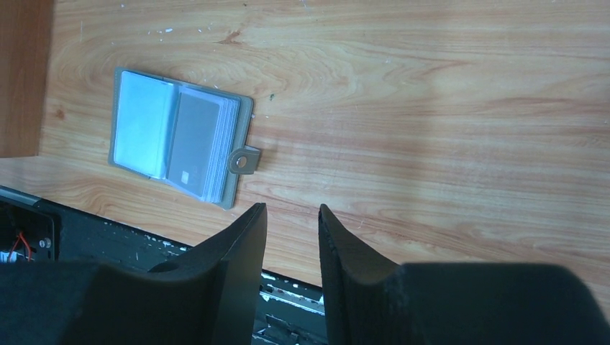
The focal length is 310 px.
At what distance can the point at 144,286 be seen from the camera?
0.04 m

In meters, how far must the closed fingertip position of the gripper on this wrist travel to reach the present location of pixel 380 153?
0.11

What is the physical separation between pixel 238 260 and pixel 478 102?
0.19 metres

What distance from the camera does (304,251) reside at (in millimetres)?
267

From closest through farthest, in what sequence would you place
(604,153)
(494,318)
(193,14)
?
1. (494,318)
2. (604,153)
3. (193,14)

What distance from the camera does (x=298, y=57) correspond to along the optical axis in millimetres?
250

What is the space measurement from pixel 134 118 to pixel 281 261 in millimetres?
202

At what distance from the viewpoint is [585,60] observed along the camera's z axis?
181mm

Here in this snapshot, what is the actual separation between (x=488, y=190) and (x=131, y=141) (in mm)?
320

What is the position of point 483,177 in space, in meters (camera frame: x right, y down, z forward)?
(0.123, 0.005, 0.208)

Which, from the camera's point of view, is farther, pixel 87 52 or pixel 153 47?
pixel 87 52

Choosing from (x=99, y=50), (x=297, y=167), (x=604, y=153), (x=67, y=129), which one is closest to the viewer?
(x=604, y=153)

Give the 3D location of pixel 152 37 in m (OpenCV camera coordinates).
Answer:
(-0.150, -0.134, 0.308)

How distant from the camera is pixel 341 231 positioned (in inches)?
4.15

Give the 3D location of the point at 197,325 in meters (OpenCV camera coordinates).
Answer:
(-0.020, 0.029, 0.057)

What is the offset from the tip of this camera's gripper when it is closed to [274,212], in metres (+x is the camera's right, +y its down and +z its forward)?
(-0.018, 0.017, 0.125)

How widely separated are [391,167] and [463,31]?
0.10 meters

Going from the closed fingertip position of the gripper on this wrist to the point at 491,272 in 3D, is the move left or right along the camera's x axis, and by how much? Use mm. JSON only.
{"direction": "right", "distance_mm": 26}

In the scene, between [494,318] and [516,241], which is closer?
[494,318]

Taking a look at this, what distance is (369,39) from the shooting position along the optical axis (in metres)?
0.23

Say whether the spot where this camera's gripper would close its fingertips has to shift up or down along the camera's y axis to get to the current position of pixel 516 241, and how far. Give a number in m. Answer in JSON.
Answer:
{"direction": "down", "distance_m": 0.027}

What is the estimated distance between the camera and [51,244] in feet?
1.31

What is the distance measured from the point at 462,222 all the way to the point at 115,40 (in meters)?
0.38

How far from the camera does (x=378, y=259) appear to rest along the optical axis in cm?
8.1

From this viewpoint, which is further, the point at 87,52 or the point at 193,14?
the point at 87,52

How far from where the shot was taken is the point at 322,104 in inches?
9.72

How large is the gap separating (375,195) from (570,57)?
14.7 centimetres
